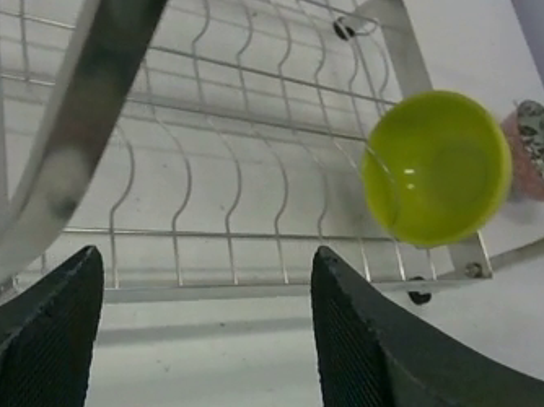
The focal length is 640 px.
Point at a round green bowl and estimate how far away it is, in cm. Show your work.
Pixel: (437, 160)
Edge pixels: (367, 195), (505, 140)
Span in pixels = √((505 - 367)² + (195 - 140)²) = 149 px
Real span ≈ 10.5 cm
Distance from the camera = focal length × real span / span in pixels = 640 × 10.5 / 149 = 45.1 cm
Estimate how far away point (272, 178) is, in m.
0.48
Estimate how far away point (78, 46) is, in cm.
16.4
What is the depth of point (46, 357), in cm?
10.1
